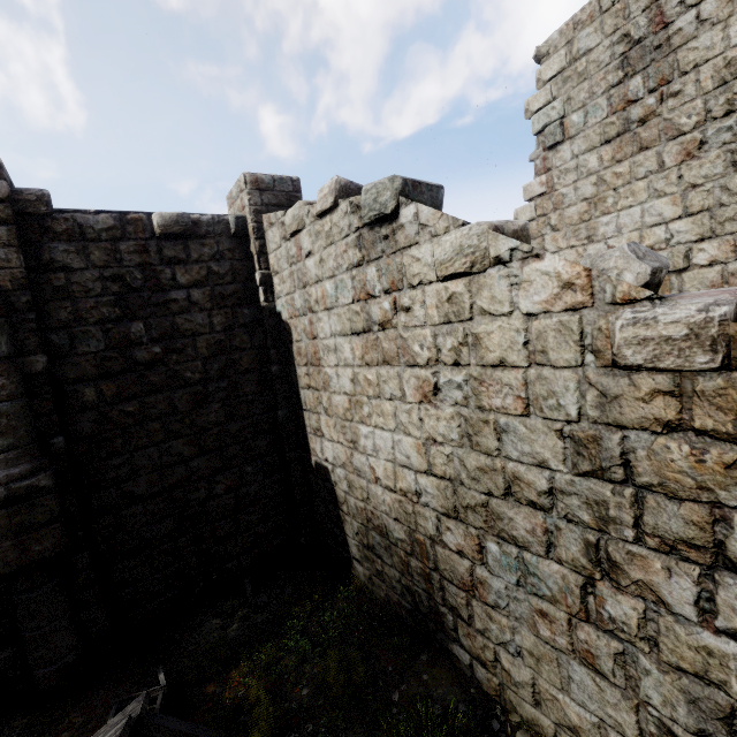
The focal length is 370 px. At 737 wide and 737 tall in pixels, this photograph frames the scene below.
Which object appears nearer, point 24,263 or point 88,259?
point 24,263

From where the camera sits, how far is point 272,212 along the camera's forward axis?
312 inches

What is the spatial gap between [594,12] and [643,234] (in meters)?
4.02

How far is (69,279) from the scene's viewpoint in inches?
247

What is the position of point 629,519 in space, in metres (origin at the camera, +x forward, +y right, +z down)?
(2.93, 2.07, 1.20)

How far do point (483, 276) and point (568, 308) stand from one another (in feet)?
2.89

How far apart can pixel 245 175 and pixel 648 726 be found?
31.6 feet

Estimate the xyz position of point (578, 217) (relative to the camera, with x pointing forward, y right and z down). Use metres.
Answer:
(7.44, 4.24, -3.06)

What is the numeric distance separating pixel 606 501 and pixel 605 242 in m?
5.95

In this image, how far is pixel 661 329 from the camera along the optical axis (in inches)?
98.7

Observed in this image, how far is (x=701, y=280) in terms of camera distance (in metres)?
5.90

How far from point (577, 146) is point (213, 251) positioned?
24.6 ft

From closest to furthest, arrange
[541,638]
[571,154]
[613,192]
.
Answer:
[541,638] → [613,192] → [571,154]

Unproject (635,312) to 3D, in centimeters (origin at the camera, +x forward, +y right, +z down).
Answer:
(262, 190, -40)

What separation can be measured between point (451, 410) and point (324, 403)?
3.16 meters

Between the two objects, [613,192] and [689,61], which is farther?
[613,192]

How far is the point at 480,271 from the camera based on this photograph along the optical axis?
358cm

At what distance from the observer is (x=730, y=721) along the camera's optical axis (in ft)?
8.64

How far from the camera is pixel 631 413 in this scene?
2.79 metres

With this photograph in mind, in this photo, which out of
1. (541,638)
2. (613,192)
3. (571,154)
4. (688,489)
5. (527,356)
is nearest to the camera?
(688,489)

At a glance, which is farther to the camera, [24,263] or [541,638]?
[24,263]

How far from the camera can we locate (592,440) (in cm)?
305

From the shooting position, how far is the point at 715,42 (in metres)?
5.26
